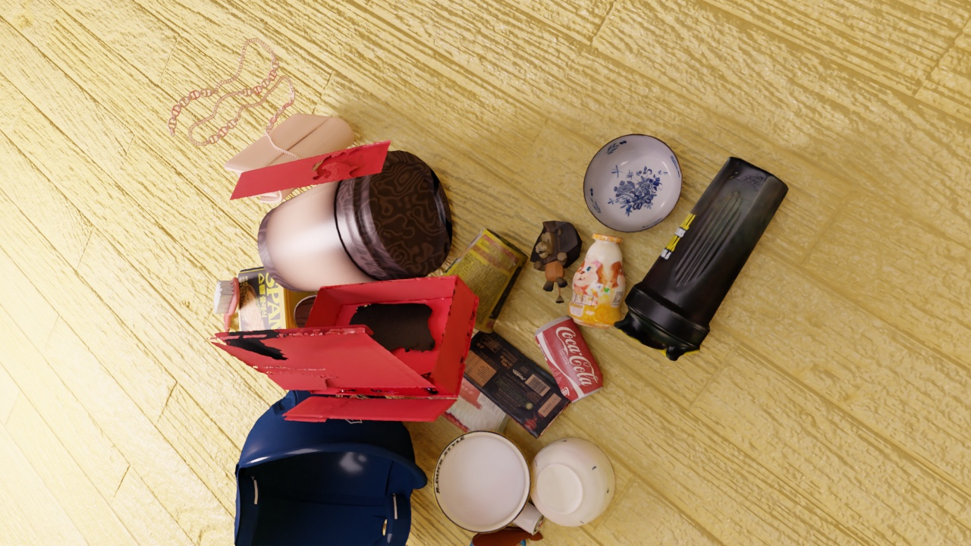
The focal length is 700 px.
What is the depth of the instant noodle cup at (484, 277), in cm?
87.7
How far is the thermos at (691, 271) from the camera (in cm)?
75.4
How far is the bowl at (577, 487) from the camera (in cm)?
83.9
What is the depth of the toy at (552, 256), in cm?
84.2
